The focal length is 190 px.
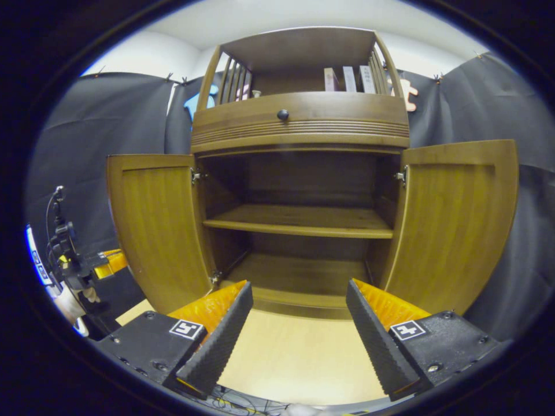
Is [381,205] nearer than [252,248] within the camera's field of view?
Yes

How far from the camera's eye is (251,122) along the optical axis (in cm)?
39.8

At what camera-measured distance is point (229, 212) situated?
2.107 ft

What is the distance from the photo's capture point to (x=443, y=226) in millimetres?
191

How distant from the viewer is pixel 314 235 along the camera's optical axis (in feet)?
1.394

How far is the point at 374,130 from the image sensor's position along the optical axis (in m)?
0.322

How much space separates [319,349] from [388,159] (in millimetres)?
665

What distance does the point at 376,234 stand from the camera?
1.249ft

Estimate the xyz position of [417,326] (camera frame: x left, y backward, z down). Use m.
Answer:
(-0.067, -0.053, 0.068)

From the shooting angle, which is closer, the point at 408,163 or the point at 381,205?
the point at 408,163

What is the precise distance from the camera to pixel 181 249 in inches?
17.64

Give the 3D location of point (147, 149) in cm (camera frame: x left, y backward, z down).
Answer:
(73.8, -79.6, -36.6)

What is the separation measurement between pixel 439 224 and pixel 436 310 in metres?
0.158

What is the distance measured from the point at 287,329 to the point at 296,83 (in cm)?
114.5

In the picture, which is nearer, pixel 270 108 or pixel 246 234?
pixel 270 108

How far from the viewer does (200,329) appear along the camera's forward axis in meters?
0.069

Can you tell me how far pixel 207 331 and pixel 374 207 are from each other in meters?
0.692

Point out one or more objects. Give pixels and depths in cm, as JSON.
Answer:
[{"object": "shoe cabinet", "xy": [298, 173], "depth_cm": 75.6}]
